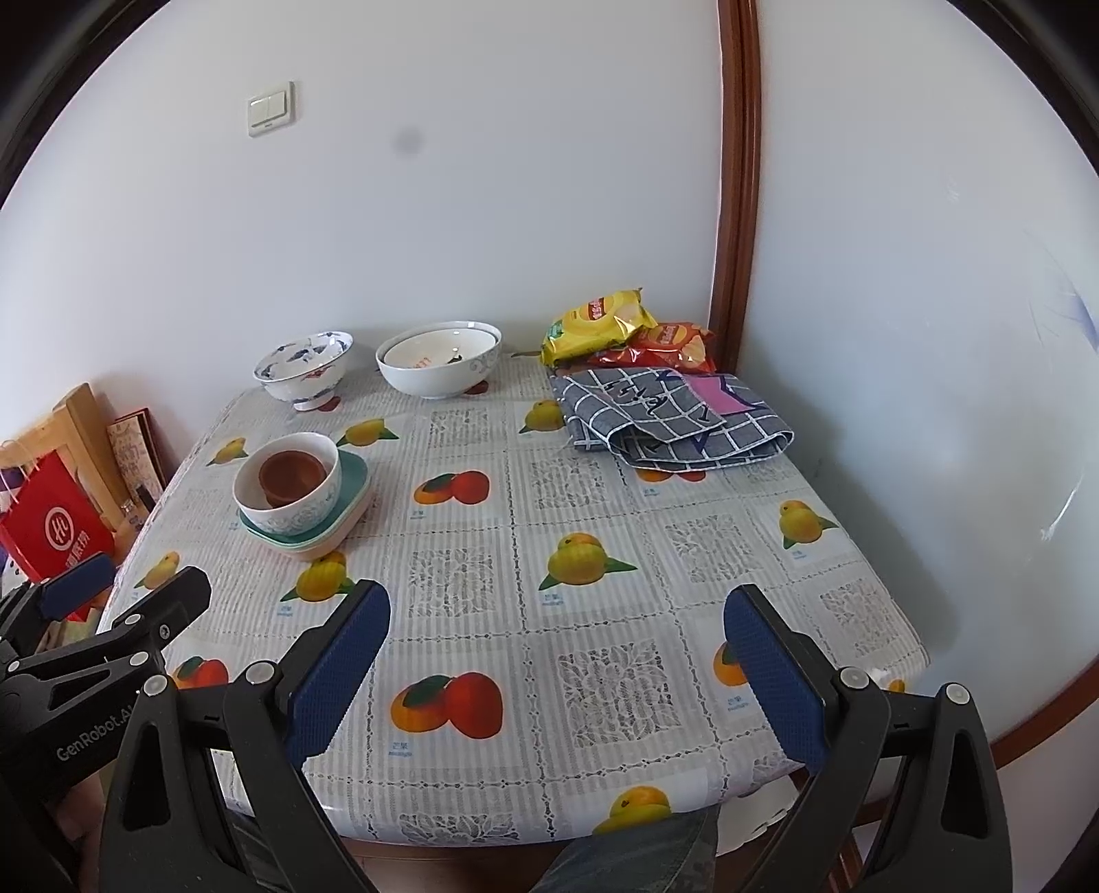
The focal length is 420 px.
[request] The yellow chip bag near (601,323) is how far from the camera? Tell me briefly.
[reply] Maybe 614 mm.
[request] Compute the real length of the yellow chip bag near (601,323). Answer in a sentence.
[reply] That's around 167 mm.
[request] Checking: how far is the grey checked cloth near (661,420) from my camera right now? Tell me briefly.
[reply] Looks like 508 mm.
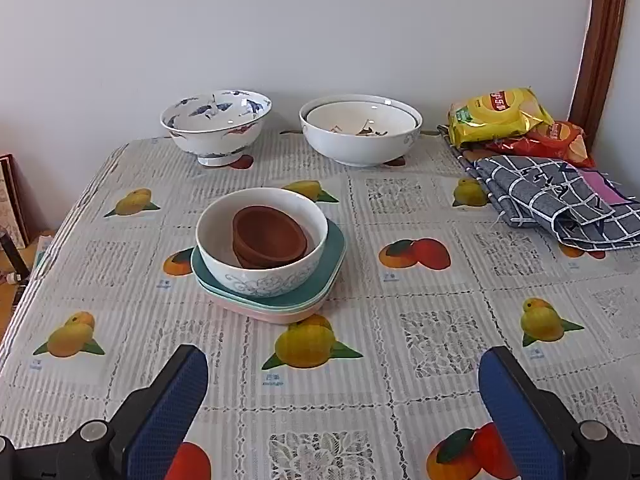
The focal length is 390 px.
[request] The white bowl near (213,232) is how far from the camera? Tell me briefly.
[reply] Maybe 360 mm.
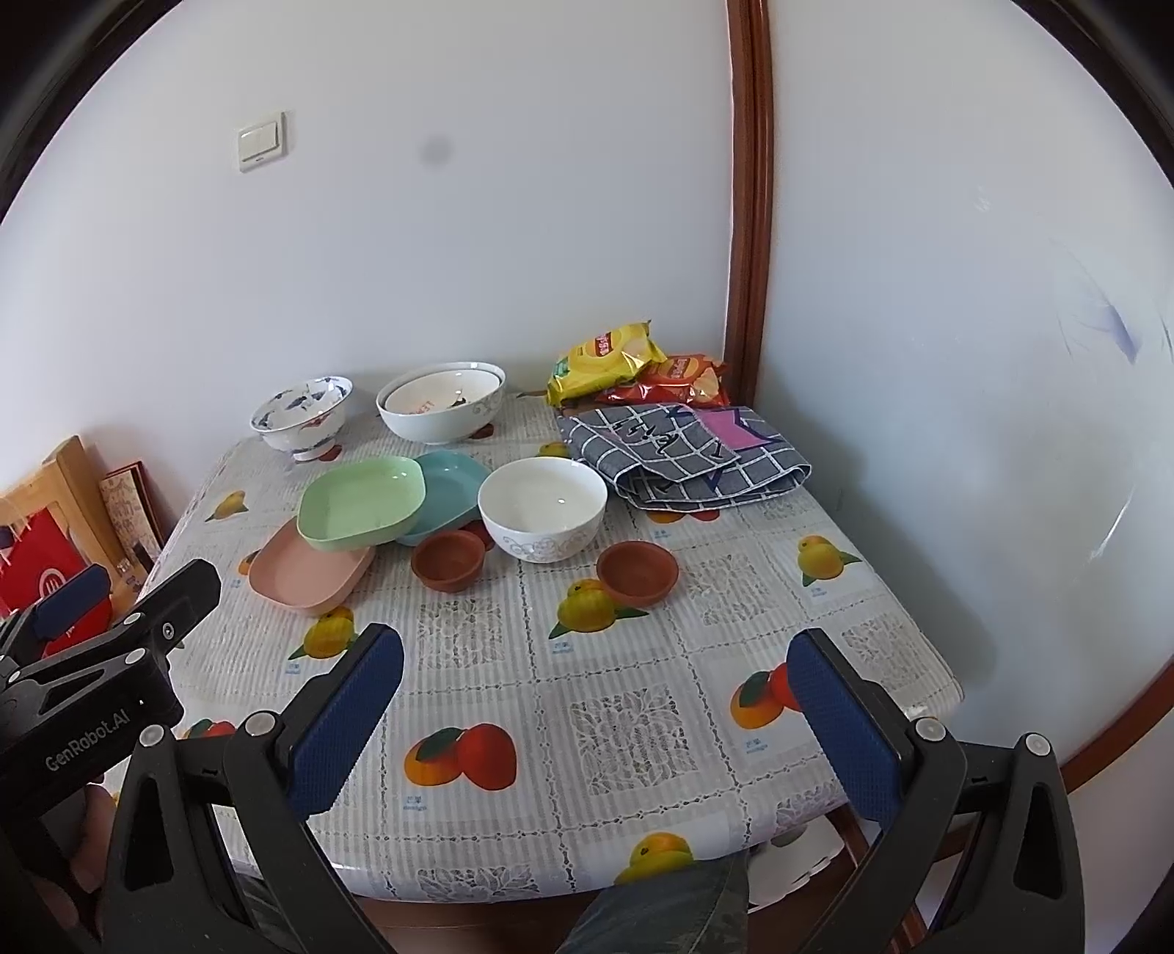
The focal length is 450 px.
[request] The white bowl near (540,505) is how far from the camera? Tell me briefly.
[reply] Maybe 473 mm.
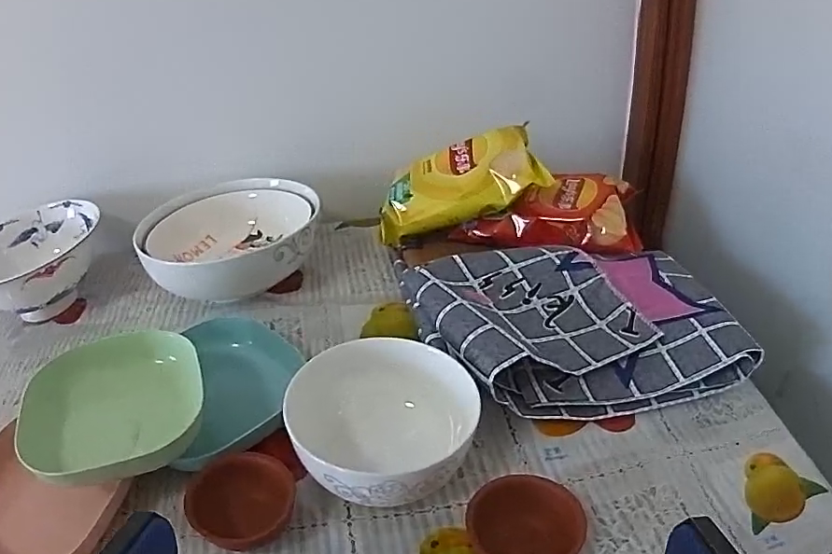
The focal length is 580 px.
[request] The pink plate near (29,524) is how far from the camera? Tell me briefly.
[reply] Maybe 330 mm.
